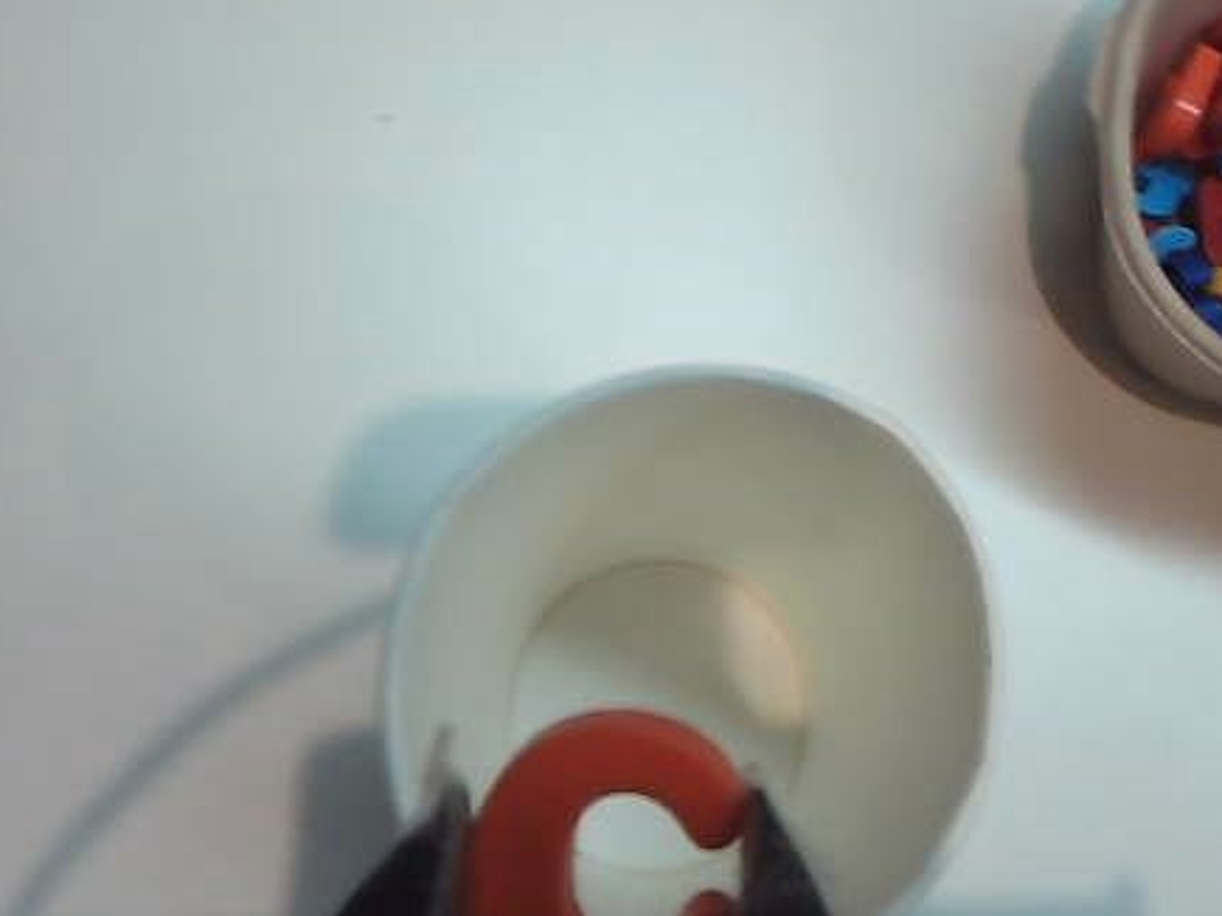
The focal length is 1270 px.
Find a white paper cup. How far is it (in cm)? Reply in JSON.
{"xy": [720, 552], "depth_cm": 22.4}
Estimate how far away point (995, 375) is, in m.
0.260
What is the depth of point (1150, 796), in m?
0.233
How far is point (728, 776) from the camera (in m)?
0.106
